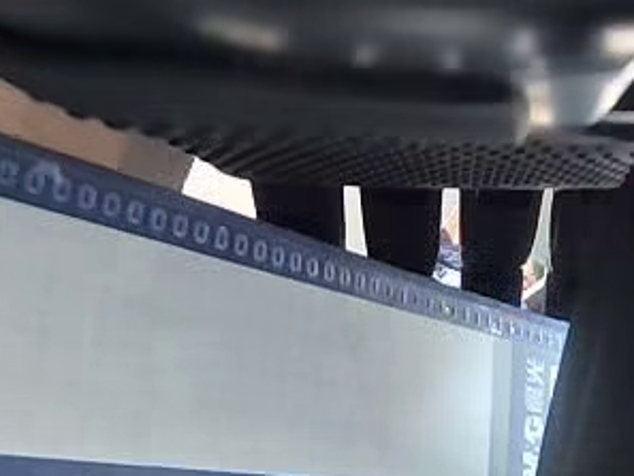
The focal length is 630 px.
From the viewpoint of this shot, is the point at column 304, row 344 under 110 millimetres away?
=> yes
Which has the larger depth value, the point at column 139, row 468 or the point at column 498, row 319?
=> point at column 498, row 319
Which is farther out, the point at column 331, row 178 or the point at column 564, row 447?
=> point at column 331, row 178
